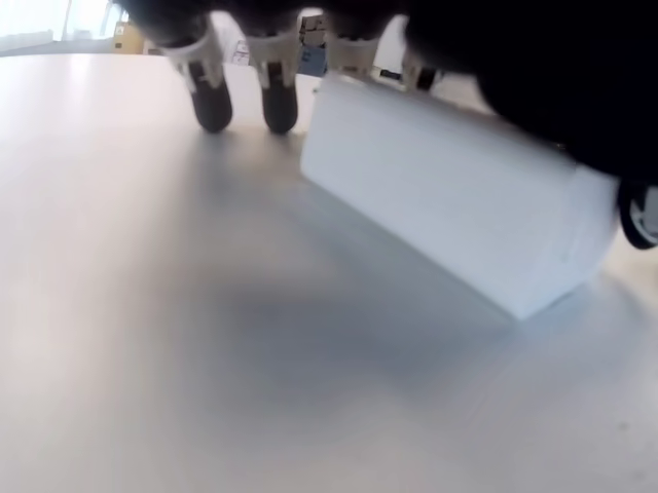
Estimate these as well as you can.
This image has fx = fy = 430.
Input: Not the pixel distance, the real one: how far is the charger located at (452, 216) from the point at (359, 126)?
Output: 28 mm.
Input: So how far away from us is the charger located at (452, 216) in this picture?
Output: 72 mm.
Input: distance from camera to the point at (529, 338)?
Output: 63 mm.
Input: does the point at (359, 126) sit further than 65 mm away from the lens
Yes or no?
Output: Yes.
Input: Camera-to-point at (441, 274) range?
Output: 76 mm.
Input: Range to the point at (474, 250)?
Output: 70 mm.
